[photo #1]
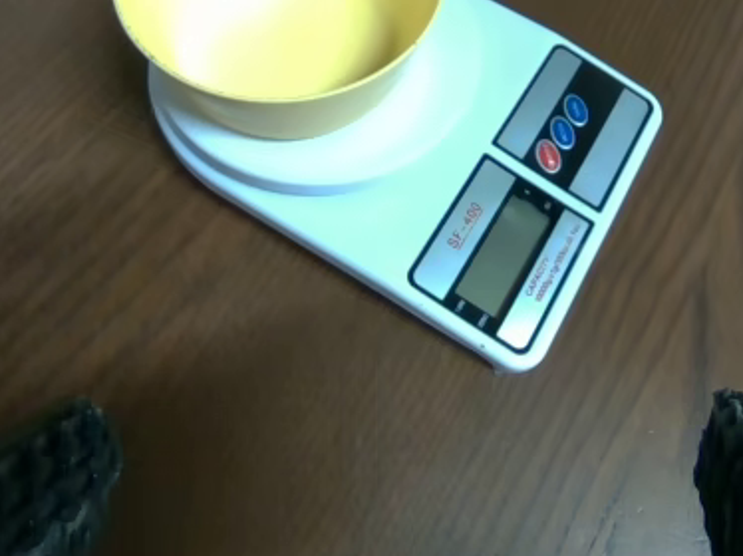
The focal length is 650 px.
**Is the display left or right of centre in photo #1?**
Right

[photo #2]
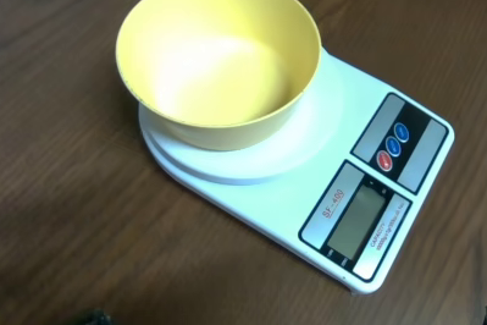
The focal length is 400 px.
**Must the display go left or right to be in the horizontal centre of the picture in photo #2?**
Left

